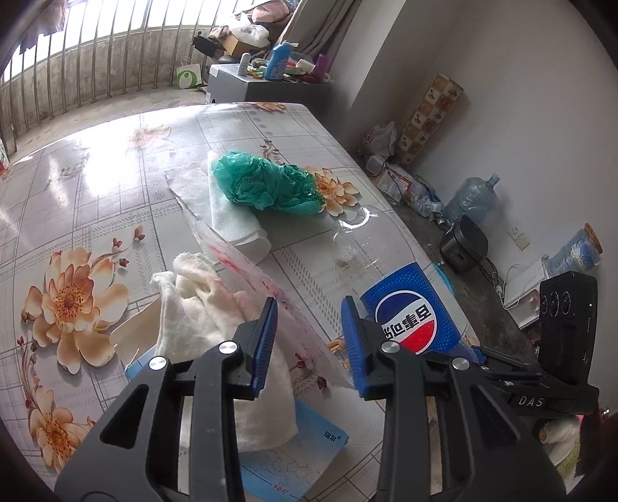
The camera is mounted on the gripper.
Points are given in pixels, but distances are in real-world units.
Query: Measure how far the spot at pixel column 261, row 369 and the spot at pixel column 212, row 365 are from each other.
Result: 1.7 centimeters or so.
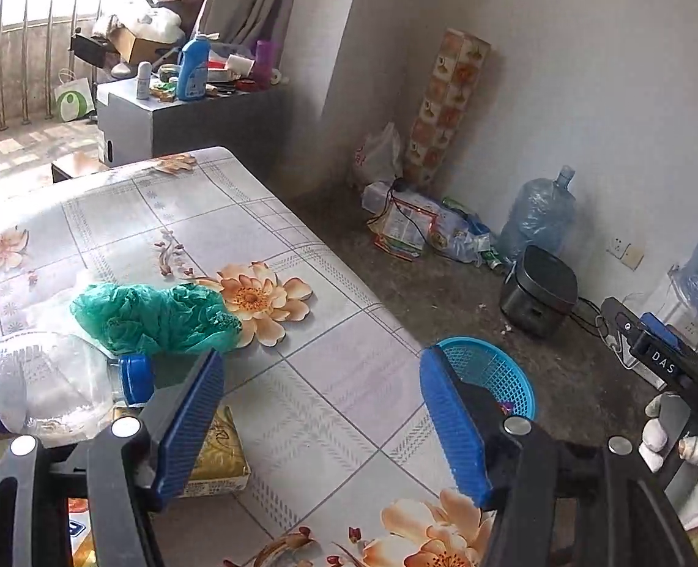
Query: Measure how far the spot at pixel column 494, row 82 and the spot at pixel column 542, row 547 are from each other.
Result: 169.4 centimeters or so.
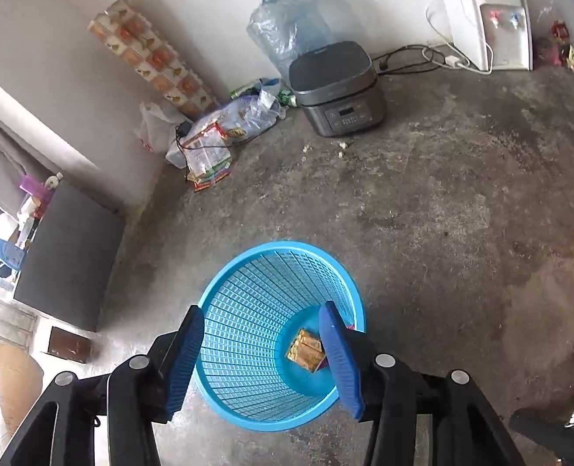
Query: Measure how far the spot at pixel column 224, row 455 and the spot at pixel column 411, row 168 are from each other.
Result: 77.7 centimeters or so.
